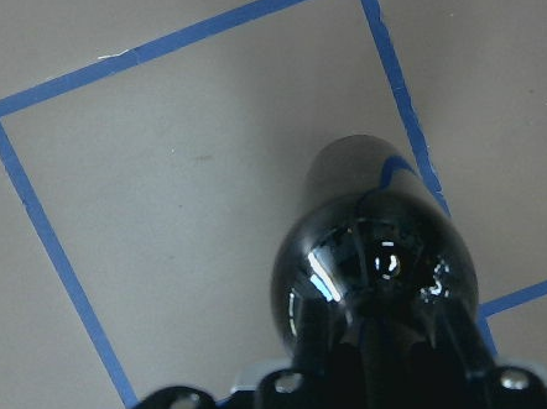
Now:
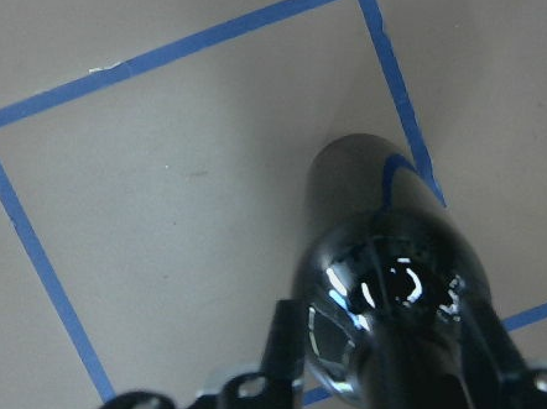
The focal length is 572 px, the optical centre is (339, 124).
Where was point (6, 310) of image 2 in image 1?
[18, 290]
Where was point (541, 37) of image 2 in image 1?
[532, 26]
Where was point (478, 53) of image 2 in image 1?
[472, 41]
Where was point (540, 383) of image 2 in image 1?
on the gripper
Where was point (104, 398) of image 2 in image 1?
[114, 379]
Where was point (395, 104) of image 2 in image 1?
[392, 90]
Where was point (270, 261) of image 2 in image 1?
[272, 242]
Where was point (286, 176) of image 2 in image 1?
[287, 159]
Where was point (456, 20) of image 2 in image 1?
[450, 9]
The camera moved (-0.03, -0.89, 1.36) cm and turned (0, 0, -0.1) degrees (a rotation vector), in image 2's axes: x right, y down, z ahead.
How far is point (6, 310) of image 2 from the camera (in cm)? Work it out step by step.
Same point in image 1: (18, 290)
Lens distortion: small
Without the rotation = (18, 290) rotated by (0, 0, 0.1) degrees = (18, 289)
Disparity in y = 289 - 310 = -21 px
Pixels from centre = 289 - 124 = 165 px
Depth = (focal length · move down - pixels from centre · move ahead) / disparity = (572 · (-0.89) - 165 · 1.36) / (-21) = (-509.08 - 224.4) / (-21) = -733.48 / (-21) = 34.9 cm
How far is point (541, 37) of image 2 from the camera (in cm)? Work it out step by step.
Same point in image 1: (532, 26)
Lens distortion: small
Without the rotation = (532, 26) rotated by (0, 0, 0.1) degrees = (532, 26)
Disparity in y = 26 - 37 = -11 px
Pixels from centre = 26 - 124 = -98 px
Depth = (focal length · move down - pixels from centre · move ahead) / disparity = (572 · (-0.89) - (-98) · 1.36) / (-11) = (-509.08 - (-133.28)) / (-11) = -375.8 / (-11) = 34.2 cm
